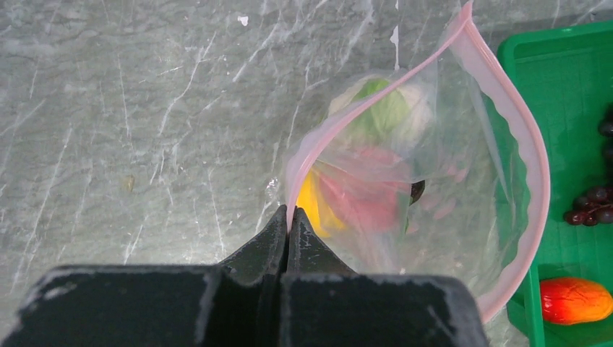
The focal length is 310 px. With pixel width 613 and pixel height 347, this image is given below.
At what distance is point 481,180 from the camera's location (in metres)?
0.395

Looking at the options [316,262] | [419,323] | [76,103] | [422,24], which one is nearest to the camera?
[419,323]

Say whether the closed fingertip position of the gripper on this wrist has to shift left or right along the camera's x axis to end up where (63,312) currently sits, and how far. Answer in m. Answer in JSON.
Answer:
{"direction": "left", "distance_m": 0.018}

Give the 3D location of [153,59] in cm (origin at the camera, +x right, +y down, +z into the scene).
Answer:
(-16.9, -12.9, 34.4)

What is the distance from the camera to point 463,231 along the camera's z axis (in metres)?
0.397

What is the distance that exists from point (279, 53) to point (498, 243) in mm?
365

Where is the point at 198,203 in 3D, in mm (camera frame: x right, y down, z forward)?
(-124, 32, 361)

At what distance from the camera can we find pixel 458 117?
0.278 metres

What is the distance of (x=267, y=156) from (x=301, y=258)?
0.939ft

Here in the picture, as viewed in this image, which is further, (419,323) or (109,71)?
(109,71)

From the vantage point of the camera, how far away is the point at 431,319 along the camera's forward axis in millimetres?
31

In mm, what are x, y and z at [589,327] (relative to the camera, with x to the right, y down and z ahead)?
(353, 188, 385)

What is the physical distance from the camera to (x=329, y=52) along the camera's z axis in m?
0.363

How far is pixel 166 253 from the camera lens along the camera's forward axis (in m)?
0.361

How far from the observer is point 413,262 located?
394mm

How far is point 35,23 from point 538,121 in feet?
1.957

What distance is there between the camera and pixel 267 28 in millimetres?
354

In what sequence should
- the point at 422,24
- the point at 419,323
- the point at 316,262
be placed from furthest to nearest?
1. the point at 422,24
2. the point at 316,262
3. the point at 419,323

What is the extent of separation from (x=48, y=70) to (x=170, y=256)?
242mm

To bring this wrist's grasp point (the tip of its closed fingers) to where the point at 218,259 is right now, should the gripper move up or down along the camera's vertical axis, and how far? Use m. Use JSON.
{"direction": "down", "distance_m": 0.082}

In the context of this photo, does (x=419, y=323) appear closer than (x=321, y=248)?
Yes

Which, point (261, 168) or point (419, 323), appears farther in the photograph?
point (261, 168)

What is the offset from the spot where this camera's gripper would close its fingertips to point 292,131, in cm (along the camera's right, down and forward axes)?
(-0.9, -6.8, 21.6)

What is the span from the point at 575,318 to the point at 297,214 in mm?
433

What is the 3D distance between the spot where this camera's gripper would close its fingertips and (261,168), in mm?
222

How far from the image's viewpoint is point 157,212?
1.171 ft

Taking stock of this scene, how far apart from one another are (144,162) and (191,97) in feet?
0.296
